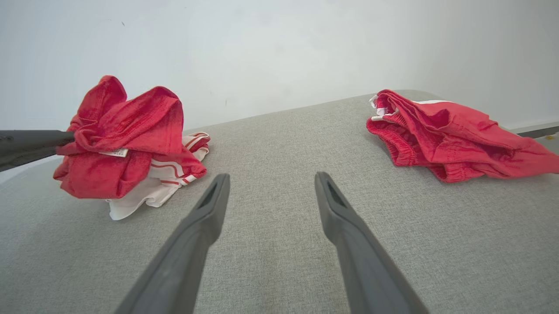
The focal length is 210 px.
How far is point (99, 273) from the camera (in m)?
0.207
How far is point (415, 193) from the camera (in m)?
0.217
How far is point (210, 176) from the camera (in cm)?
29.0
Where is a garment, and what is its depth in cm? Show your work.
Position in the image: (126, 131)
Edge pixels: (106, 201), (171, 90)
Size in the image = sqrt((171 - 106)**2 + (201 - 90)**2) = 129 px
Physical size ~ 14.1 cm
Distance from the camera = focal length * physical size / size in the image = 210 * 14.1 / 129 = 23.0 cm
